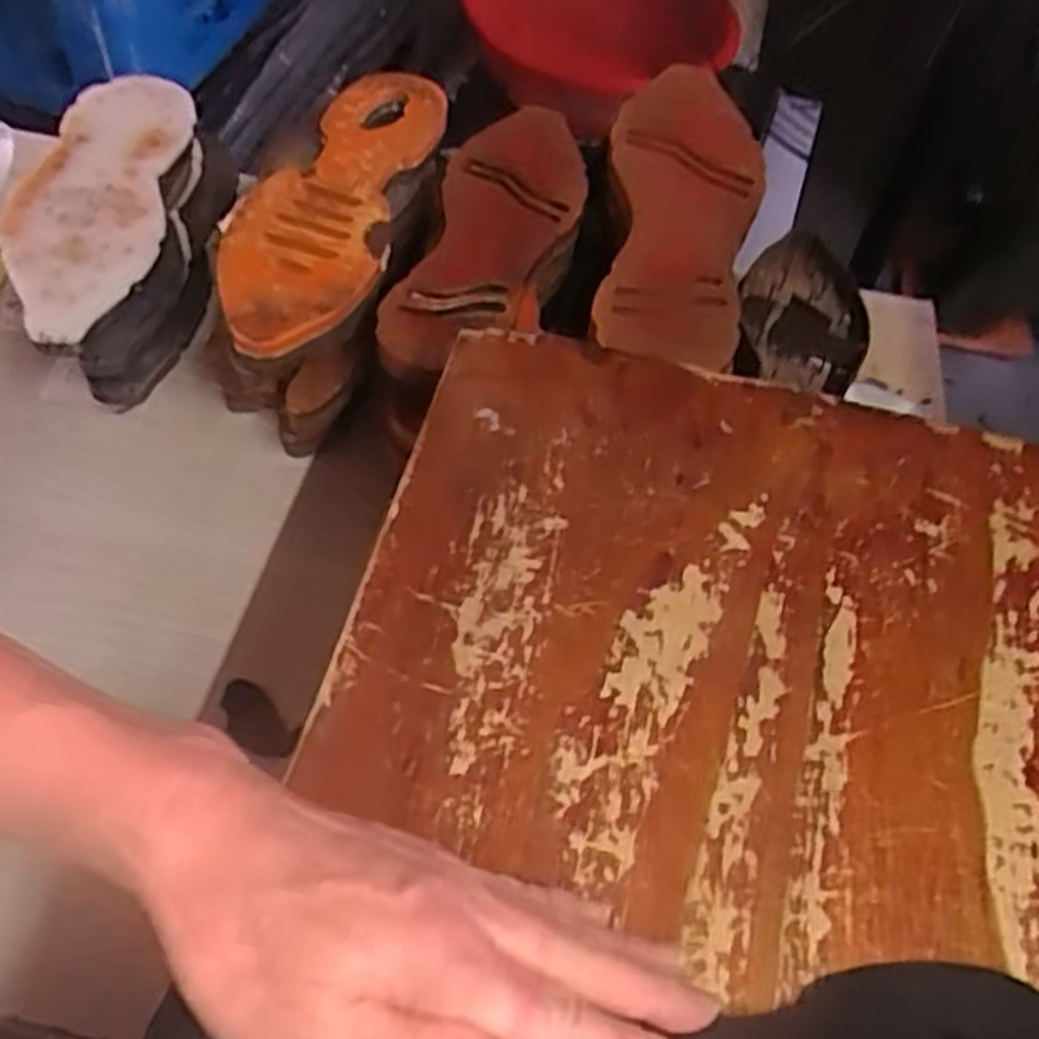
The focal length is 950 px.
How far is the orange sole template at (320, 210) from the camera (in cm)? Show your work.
Opposite edges: (446, 99), (225, 328)
Physical span ≈ 21.7 cm
Apparent span = √((446 - 225)² + (328 - 99)²) = 318 px
Depth = focal length · physical span / apparent span = 950 · 21.7 / 318 = 64.8 cm
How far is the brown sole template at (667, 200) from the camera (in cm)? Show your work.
Opposite edges: (700, 68), (652, 358)
Physical span ≈ 20.0 cm
Apparent span = √((700 - 652)² + (358 - 68)²) = 294 px
Depth = focal length · physical span / apparent span = 950 · 20.0 / 294 = 64.6 cm
